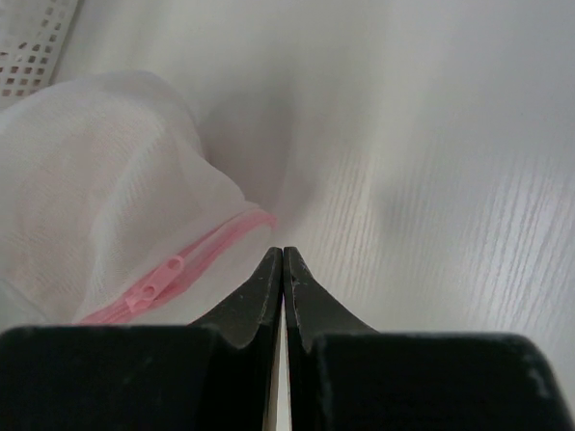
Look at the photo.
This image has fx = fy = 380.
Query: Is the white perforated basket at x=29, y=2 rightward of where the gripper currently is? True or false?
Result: False.
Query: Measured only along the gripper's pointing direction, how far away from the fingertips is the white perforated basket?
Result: Around 21.1 centimeters.
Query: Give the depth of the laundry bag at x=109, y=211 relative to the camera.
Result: Around 17.1 centimeters.
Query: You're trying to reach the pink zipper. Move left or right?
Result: Left.
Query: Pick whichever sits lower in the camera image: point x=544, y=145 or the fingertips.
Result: The fingertips.
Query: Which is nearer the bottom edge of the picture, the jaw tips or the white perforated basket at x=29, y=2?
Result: The jaw tips.
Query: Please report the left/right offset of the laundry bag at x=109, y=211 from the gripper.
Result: Left 7.9 centimeters.
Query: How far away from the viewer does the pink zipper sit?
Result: Around 15.5 centimeters.
